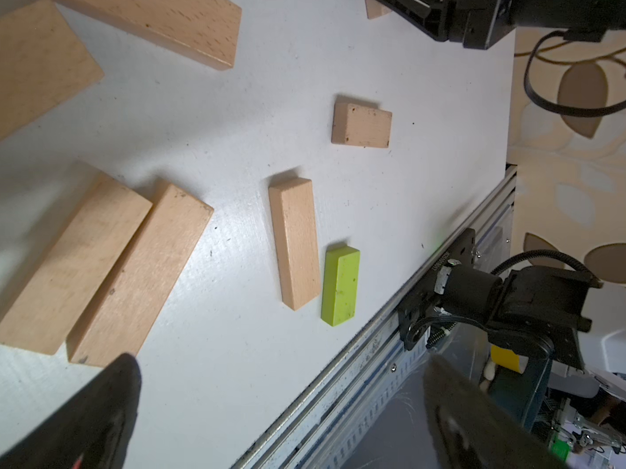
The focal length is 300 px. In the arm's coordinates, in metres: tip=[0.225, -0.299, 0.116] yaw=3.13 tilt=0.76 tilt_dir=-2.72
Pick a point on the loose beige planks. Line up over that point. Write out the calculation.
Loose beige planks: pixel (102, 269)
Going straight down, the gripper lands at: (179, 281)
Error right in the image ~ -0.034 m
Error up in the image ~ 0.016 m
Image right, in the arm's axes = (cos(yaw), sin(yaw)) = (cos(3.13), sin(3.13)) = (-1.000, 0.012)
Image up, in the arm's axes = (-sin(yaw), cos(yaw)) = (-0.012, -1.000)
Move = error right * image right + error up * image up = -0.034 * (-1.000, 0.012) + 0.016 * (-0.012, -1.000) = (0.034, -0.016) m
Target = tip + move = (0.225, -0.299) + (0.034, -0.016) = (0.259, -0.315) m
Distance to move = sqrt(0.034**2 + (-0.016)**2) = 0.038 m
Lined up before the move (within 0.02 m)? 0.038 >= 0.02, so no
